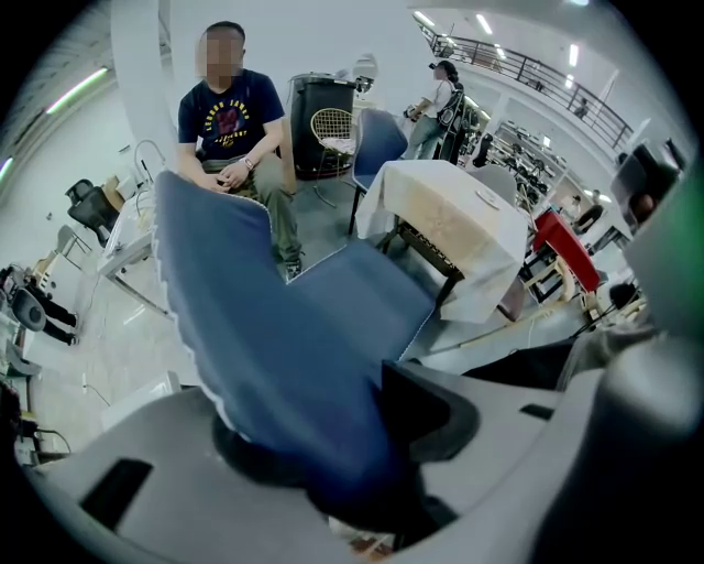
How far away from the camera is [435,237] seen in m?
0.570

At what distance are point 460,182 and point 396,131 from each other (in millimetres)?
557

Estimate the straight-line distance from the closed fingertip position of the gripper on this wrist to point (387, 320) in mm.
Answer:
342

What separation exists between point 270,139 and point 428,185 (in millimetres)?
745

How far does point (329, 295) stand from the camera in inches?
17.44

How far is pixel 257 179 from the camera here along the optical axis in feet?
1.918

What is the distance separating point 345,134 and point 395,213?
4.146ft

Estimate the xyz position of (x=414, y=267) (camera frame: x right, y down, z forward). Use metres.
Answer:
(0.482, -0.111, 1.175)

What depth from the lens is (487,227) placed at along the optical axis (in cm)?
43.6

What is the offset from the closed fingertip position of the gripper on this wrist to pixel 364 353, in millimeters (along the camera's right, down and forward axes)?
(29, 112, 258)

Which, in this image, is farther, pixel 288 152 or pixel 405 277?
pixel 288 152

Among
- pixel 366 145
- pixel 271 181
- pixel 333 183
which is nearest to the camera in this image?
pixel 271 181

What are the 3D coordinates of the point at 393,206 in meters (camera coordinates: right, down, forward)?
(0.189, -0.323, 0.659)

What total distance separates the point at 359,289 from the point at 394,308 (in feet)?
0.383

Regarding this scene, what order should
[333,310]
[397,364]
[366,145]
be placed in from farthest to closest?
[366,145] → [333,310] → [397,364]

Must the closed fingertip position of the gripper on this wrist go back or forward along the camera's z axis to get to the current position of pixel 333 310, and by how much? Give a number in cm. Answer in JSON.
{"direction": "forward", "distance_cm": 30.9}

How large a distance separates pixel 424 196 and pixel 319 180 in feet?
4.934

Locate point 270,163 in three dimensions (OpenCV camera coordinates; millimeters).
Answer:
(-356, -537, 613)

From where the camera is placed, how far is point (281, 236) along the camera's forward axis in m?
0.762

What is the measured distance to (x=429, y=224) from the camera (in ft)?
1.844

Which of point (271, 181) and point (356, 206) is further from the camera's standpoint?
point (356, 206)

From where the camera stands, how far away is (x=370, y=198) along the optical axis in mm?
719

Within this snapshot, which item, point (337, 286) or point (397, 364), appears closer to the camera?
point (397, 364)

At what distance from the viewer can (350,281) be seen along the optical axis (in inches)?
19.27

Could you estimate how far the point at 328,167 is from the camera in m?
1.547

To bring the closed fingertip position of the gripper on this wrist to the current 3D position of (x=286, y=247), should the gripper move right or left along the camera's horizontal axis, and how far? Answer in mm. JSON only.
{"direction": "left", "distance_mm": 336}

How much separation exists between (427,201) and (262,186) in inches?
25.44
